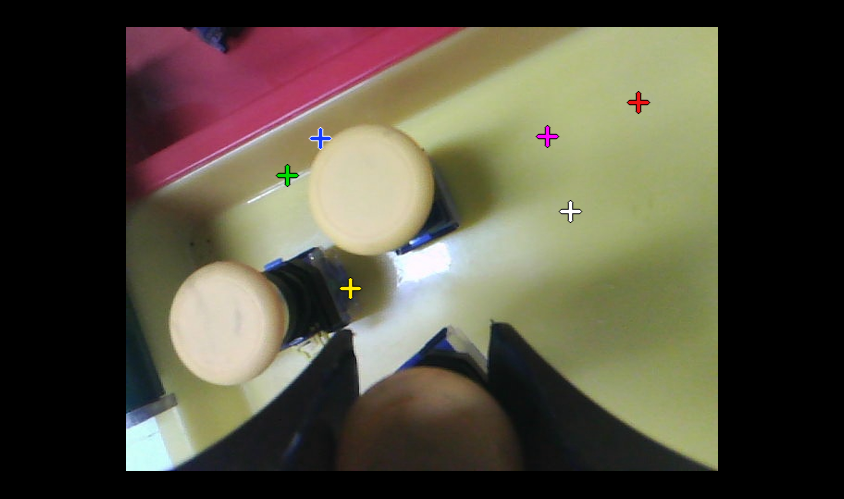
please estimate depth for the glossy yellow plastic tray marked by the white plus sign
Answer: The camera sees the glossy yellow plastic tray marked by the white plus sign at a depth of 19.7 cm.
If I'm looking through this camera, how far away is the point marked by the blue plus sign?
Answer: Looking through the camera, the point marked by the blue plus sign is about 20.2 cm away.
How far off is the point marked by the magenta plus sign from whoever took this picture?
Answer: The point marked by the magenta plus sign has a depth from the camera of 19.9 cm.
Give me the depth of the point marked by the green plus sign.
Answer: The distance between the lens and the point marked by the green plus sign is 21.9 cm.
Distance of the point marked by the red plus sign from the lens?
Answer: The point marked by the red plus sign is at a depth of 19.1 cm.
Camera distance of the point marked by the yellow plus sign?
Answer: Seen from the camera, the point marked by the yellow plus sign lies at a depth of 21.5 cm.
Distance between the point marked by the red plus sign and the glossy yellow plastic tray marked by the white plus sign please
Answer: The distance of the point marked by the red plus sign from the glossy yellow plastic tray marked by the white plus sign is about 5.2 cm.
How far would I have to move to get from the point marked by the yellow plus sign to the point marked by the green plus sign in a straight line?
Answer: The 3D distance between the point marked by the yellow plus sign and the point marked by the green plus sign comes to 6.2 cm.
